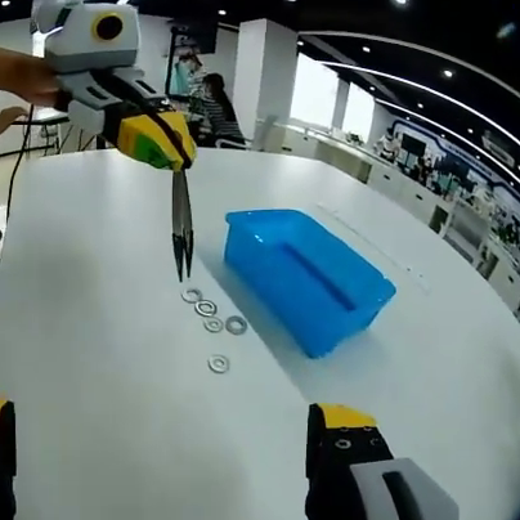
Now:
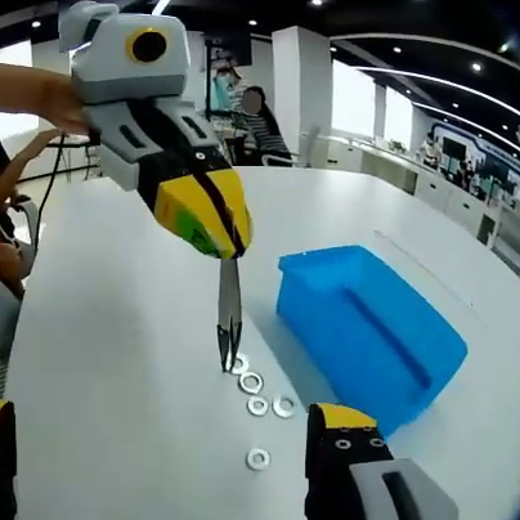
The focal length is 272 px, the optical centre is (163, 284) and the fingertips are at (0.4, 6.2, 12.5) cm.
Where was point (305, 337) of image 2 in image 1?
[250, 279]
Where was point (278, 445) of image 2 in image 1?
[234, 354]
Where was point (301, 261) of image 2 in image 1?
[246, 218]
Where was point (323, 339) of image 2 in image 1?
[265, 275]
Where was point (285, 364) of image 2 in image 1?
[234, 298]
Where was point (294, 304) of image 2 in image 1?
[239, 251]
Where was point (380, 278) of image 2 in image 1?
[315, 235]
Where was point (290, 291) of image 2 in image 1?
[236, 241]
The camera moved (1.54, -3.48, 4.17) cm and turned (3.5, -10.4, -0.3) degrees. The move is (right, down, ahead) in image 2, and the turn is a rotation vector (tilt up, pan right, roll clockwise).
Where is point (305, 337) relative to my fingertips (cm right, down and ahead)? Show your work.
In image 1: (250, 279)
Lens distortion: too large to triangulate
Depth ≈ 19.7 cm
Right of the camera ≈ 11.5 cm
Down from the camera ≈ 4.3 cm
Offset = (right, down, depth) − fingertips = (11.5, 4.3, 19.7) − (0.4, 6.2, 12.5) = (11.1, -1.9, 7.2) cm
Between the fingers? no
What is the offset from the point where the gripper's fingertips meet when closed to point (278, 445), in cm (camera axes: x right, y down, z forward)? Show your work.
In image 1: (234, 354)
Lens distortion: too large to triangulate
Depth ≈ 13.9 cm
Right of the camera ≈ 7.3 cm
Down from the camera ≈ 10.2 cm
Offset = (right, down, depth) − fingertips = (7.3, 10.2, 13.9) − (0.4, 6.2, 12.5) = (6.9, 4.0, 1.4) cm
Between the fingers? no
